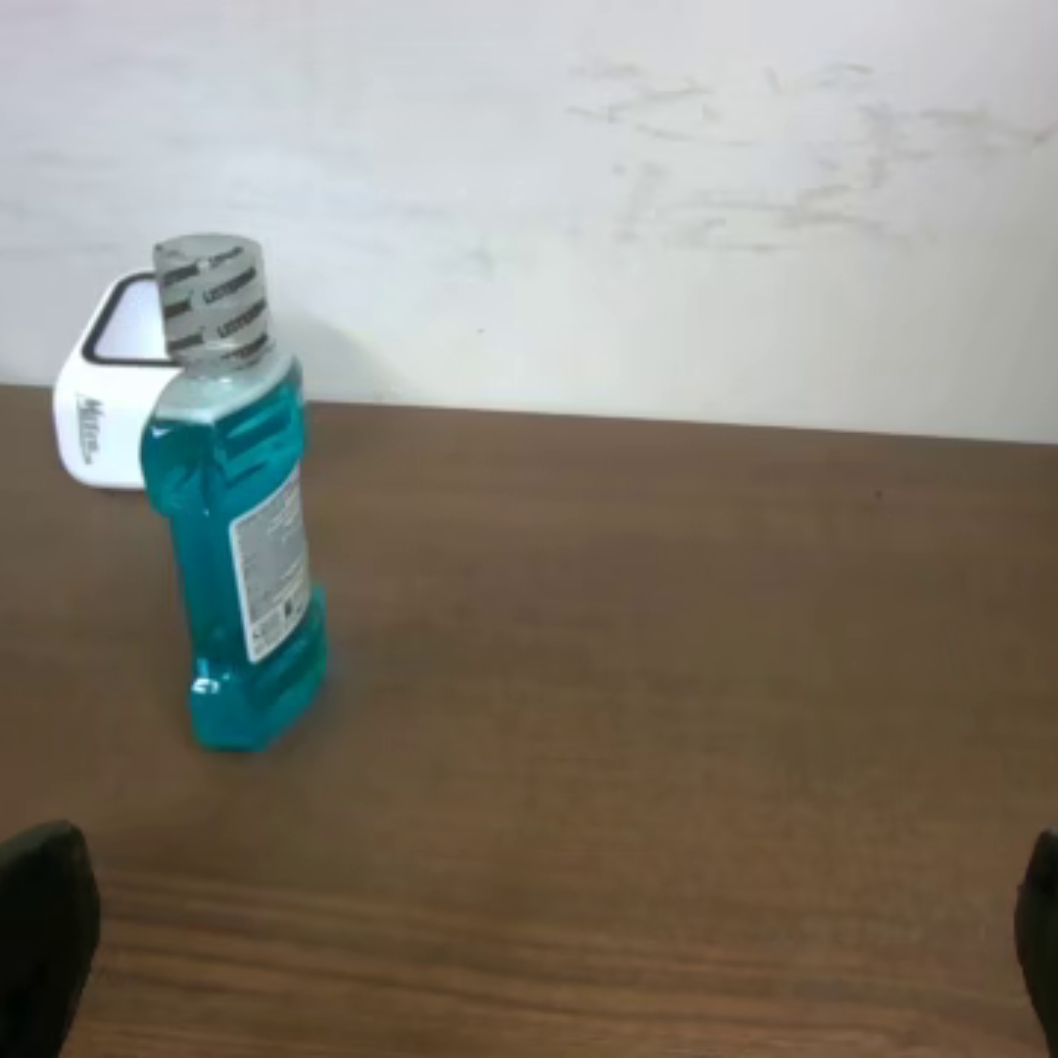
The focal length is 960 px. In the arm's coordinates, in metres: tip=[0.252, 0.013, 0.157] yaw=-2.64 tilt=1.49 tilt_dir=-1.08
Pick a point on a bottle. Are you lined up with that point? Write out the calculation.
Bottle: at (224, 436)
Where the gripper would land, going straight down: below the picture
Offset right in the picture ~ -0.098 m
Offset up in the picture ~ 0.198 m
Picture right, in the arm's axes = (cos(yaw), sin(yaw)) = (cos(-2.64), sin(-2.64)) = (-0.877, -0.481)
Picture up, in the arm's axes = (-sin(yaw), cos(yaw)) = (0.481, -0.877)
Move = offset right * picture right + offset up * picture up = -0.098 * (-0.877, -0.481) + 0.198 * (0.481, -0.877) = (0.181, -0.127) m
New position = tip + move = (0.252, 0.013) + (0.181, -0.127) = (0.433, -0.114) m
Length of the move = sqrt(0.181**2 + (-0.127)**2) = 0.221 m
Lined up (within 0.02 m)? 0.221 >= 0.02, so no
